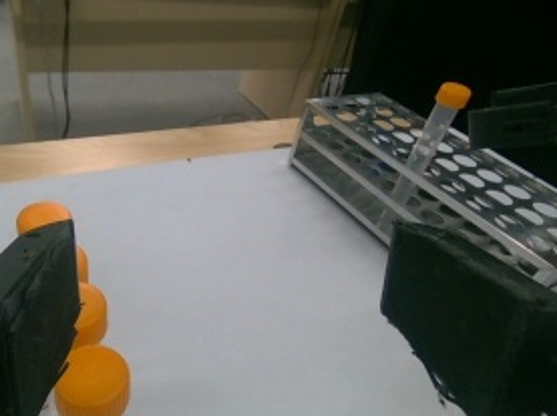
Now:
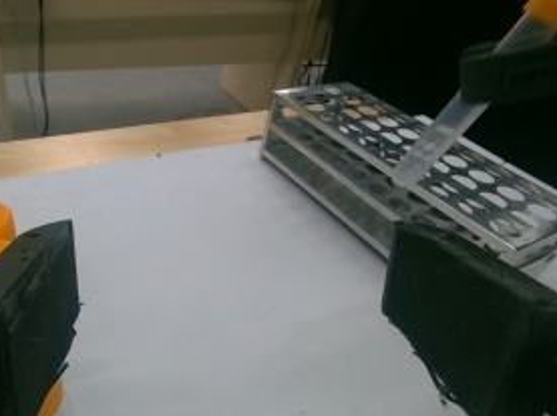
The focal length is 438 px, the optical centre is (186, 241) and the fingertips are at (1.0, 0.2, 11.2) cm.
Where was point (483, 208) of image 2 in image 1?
[519, 223]
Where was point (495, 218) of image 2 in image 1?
[531, 234]
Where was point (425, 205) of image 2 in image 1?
[458, 219]
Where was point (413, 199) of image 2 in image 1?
[445, 212]
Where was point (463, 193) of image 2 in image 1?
[499, 209]
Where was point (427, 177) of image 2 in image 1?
[461, 192]
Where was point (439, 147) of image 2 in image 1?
[473, 161]
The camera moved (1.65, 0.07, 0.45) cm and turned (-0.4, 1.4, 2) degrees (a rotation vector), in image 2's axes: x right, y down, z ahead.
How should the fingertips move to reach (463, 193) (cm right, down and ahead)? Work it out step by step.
Same point in image 1: (499, 209)
Lens distortion: small
Corrected for the turn = (499, 209) rotated by (0.4, -1.4, -2) degrees = (482, 196)
Disparity in x = 482 - 463 = 19 px
Pixels from centre = 482 - 186 = 296 px
Depth = (focal length * move right - pixels from centre * move ahead) / disparity = (438 * 1.65 - 296 * 0.45) / 19 = (722.7 - 133.2) / 19 = 589.5 / 19 = 31.0 cm
Right of the camera = (x - centre x) * depth / focal length = (463 - 186) * 31.0 / 438 = 19.6 cm
Down from the camera = (y - centre y) * depth / focal length = (193 - 241) * 31.0 / 438 = -3.4 cm
From the fingertips = (right, down, depth) - fingertips = (19.6, -3.4, 31.0) - (1.0, 0.2, 11.2) = (18.6, -3.6, 19.8) cm
If I closed now, would that point be between the fingertips? no
